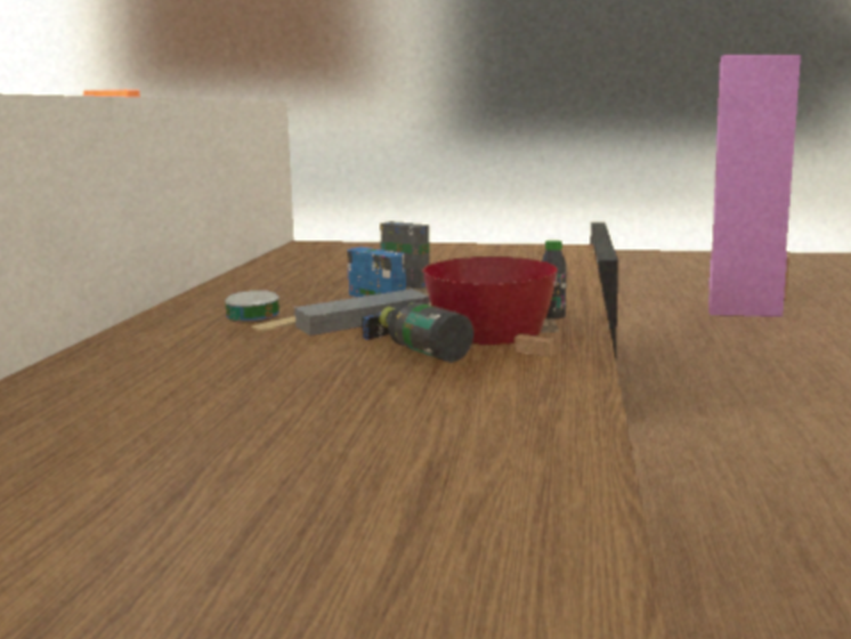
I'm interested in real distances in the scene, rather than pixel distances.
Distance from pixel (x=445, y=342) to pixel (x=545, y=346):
14 centimetres
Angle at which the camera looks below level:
16 deg
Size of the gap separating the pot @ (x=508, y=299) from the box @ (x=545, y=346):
2 centimetres
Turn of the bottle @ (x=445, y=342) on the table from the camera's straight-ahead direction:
39 deg
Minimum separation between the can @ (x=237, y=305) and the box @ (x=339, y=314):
6 centimetres
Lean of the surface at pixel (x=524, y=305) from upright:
13 deg
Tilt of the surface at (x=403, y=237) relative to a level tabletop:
90 deg
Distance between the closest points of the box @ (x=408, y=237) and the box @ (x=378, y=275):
8 centimetres
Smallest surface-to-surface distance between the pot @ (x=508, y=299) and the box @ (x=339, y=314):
4 centimetres
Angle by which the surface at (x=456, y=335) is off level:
90 deg
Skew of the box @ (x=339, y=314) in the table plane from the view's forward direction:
61 deg
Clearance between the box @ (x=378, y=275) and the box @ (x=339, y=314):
3 centimetres
